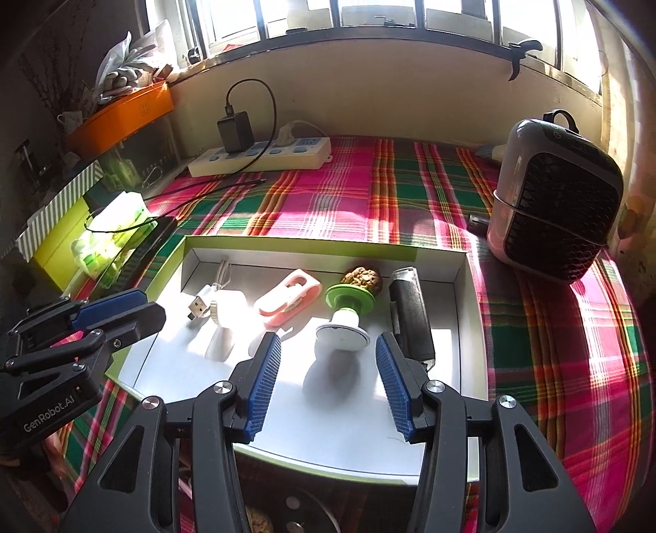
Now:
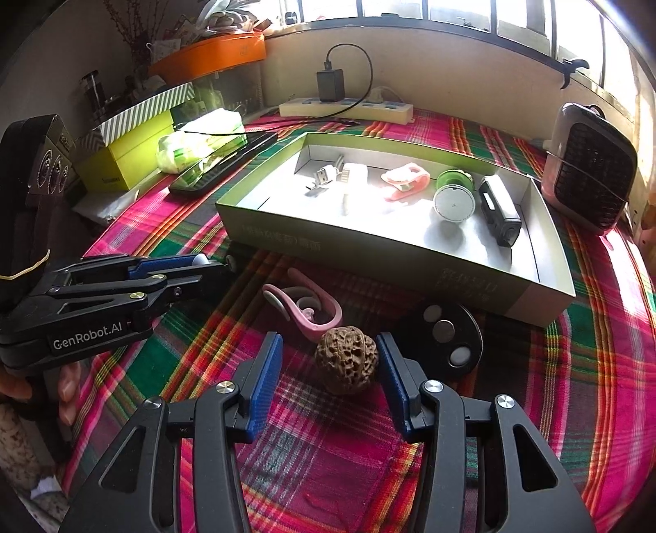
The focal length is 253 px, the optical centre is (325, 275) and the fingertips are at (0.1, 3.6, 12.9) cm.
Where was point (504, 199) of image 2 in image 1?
[416, 318]
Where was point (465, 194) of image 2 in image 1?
[353, 332]
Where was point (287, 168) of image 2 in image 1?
[172, 287]
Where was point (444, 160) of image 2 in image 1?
[344, 251]
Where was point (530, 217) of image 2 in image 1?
[462, 313]
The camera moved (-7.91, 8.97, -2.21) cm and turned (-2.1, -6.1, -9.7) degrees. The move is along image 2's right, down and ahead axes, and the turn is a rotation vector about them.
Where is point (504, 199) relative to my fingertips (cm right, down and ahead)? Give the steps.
Same point in image 1: (416, 318)
Lens distortion: too large to triangulate
Depth ≈ 15.7 cm
Right of the camera ≈ 14.2 cm
Down from the camera ≈ -6.0 cm
From the fingertips = (right, down, depth) - fingertips = (14.2, -6.0, 15.7) - (0.1, 3.6, 12.9) = (14.1, -9.6, 2.8) cm
Is that point where the fingertips would close? no
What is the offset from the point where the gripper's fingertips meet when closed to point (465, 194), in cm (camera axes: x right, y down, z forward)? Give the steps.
Same point in image 1: (353, 332)
Lens distortion: too large to triangulate
Depth ≈ 15.9 cm
Right of the camera ≈ 10.3 cm
Down from the camera ≈ -5.9 cm
From the fingertips = (right, down, depth) - fingertips = (10.3, -5.9, 15.9) - (0.1, 3.6, 12.9) = (10.2, -9.5, 3.0) cm
Is that point where the fingertips would close? no
